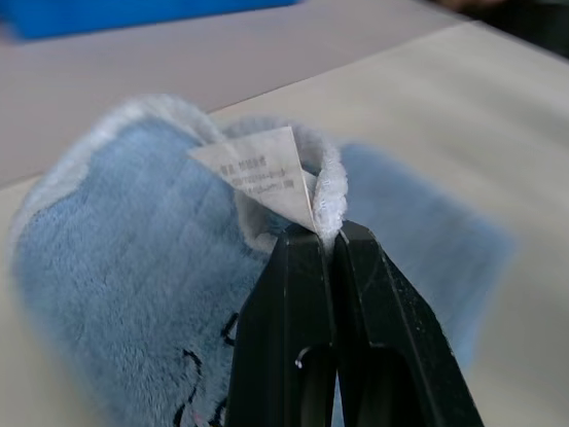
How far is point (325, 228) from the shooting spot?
8.5cm

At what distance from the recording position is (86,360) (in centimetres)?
10.5

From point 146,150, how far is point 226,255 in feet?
0.15

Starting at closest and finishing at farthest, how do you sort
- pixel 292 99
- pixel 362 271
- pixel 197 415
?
pixel 362 271, pixel 197 415, pixel 292 99

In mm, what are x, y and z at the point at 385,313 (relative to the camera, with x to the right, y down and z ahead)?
(16, 16, 64)

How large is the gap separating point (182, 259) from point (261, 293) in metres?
0.05

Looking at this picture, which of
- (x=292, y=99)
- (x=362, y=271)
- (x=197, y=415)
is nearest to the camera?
(x=362, y=271)

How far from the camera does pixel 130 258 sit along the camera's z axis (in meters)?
0.12

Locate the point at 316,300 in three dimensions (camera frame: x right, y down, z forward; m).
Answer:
(0.005, 0.014, 0.065)

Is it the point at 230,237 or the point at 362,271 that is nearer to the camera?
the point at 362,271

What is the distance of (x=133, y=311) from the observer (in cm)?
10.7

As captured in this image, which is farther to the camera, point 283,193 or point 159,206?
point 159,206

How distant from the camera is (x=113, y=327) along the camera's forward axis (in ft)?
0.35

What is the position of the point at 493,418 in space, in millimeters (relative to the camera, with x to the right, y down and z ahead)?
(94, 92, 178)

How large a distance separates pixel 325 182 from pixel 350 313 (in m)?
0.04

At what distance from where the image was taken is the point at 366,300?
0.216ft

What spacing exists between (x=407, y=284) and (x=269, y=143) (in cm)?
4.5

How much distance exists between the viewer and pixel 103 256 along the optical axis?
0.12 m

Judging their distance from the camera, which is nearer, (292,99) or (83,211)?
(83,211)

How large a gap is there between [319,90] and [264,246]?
30.1 cm

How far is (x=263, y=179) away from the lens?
9.3 centimetres

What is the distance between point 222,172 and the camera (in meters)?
0.10

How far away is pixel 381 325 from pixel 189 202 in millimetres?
77
